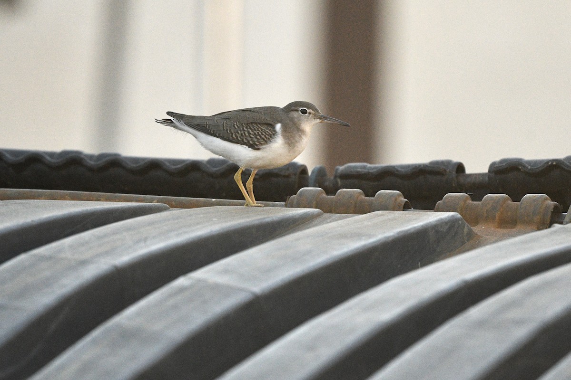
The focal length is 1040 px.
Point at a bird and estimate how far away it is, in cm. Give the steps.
Pixel: (254, 137)
Edge pixels: (156, 121), (348, 125)
Span in the image = √((348 − 156)² + (125 − 121)²) = 192 px
Real span ≈ 18.0 cm
Distance from the camera = focal length × real span / span in the image = 1040 × 18.0 / 192 = 97.5 cm
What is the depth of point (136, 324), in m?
0.568
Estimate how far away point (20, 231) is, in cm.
64.7
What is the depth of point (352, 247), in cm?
61.3
